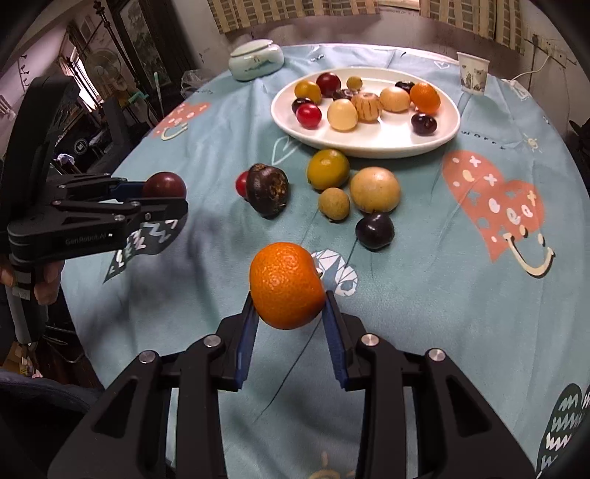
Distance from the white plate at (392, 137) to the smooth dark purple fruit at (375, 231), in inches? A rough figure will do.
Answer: Roughly 6 in
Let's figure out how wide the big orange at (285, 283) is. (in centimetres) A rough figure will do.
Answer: Roughly 3 cm
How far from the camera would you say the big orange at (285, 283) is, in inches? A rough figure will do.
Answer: Roughly 4 in
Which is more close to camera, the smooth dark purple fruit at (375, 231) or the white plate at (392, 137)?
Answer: The smooth dark purple fruit
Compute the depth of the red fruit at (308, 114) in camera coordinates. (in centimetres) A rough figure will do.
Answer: Roughly 25 cm
